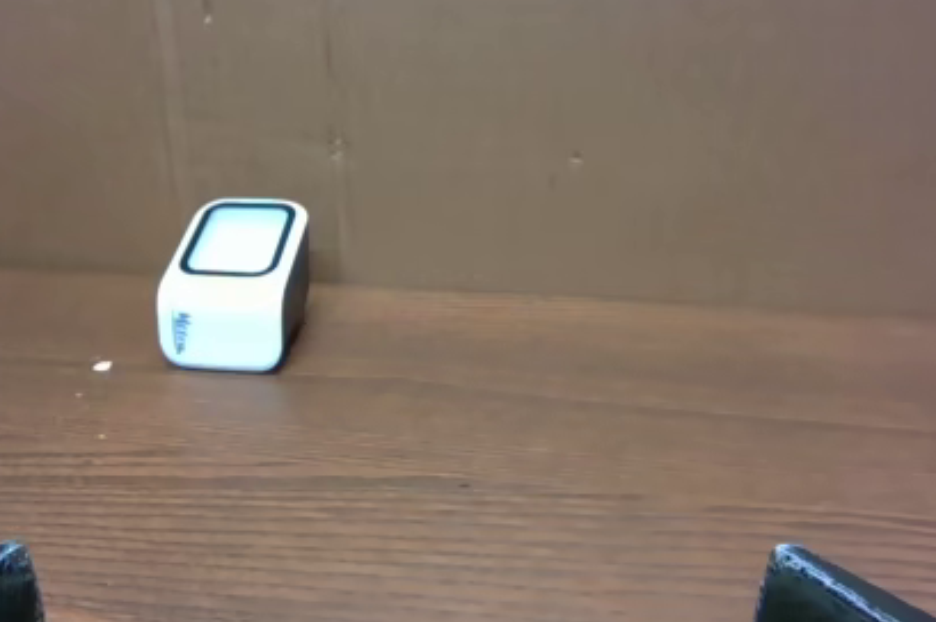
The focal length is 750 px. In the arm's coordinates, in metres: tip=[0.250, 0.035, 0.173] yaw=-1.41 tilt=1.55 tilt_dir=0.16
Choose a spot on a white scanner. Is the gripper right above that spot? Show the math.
White scanner: pixel (234, 284)
Going straight down, the gripper lands: below the image
Offset right in the image ≈ -0.112 m
Offset up in the image ≈ 0.394 m
Image right, in the arm's axes = (cos(yaw), sin(yaw)) = (cos(-1.41), sin(-1.41)) = (0.160, -0.987)
Image up, in the arm's axes = (-sin(yaw), cos(yaw)) = (0.987, 0.160)
Move = offset right · image right + offset up · image up = -0.112 · (0.160, -0.987) + 0.394 · (0.987, 0.160) = (0.371, 0.174) m
Goal = tip + move = (0.250, 0.035) + (0.371, 0.174) = (0.621, 0.209) m
Distance to move = √(0.371² + 0.174²) = 0.410 m
Lined up (within 0.02 m)? 0.410 ≥ 0.02, so no
